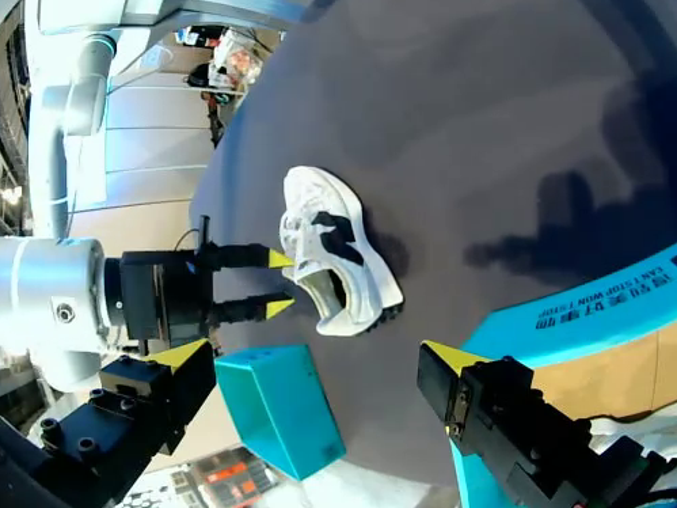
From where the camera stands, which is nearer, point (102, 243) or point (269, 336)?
point (269, 336)

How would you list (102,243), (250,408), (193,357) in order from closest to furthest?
(193,357) < (250,408) < (102,243)

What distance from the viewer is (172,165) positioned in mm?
2229

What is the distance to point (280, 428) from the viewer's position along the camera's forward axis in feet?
1.649

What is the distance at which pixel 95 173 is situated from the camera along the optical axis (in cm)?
141.9

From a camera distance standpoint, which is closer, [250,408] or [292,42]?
[292,42]

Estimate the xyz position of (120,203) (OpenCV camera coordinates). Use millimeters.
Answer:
(-1751, -389, 1794)

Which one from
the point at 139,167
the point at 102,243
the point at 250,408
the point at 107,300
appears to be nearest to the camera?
the point at 107,300

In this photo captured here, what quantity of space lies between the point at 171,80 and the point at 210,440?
12.329 ft

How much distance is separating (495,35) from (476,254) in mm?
271

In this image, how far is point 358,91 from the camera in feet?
1.300

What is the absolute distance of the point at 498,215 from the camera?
0.949 ft

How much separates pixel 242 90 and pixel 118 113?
124.5 cm

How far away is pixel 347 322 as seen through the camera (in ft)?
1.189

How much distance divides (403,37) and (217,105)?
287.3cm

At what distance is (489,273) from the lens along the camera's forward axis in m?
0.308

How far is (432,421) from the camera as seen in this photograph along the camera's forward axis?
1.285ft

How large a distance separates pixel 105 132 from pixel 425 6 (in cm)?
214.6

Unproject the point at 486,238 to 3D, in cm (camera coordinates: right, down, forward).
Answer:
(17.4, -1.6, 30.5)

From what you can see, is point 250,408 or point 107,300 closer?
point 107,300

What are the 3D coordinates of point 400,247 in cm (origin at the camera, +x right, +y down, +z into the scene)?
(8.8, -0.8, 39.8)

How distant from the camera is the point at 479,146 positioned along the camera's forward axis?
28.8cm

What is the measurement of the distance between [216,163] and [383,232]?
682 mm
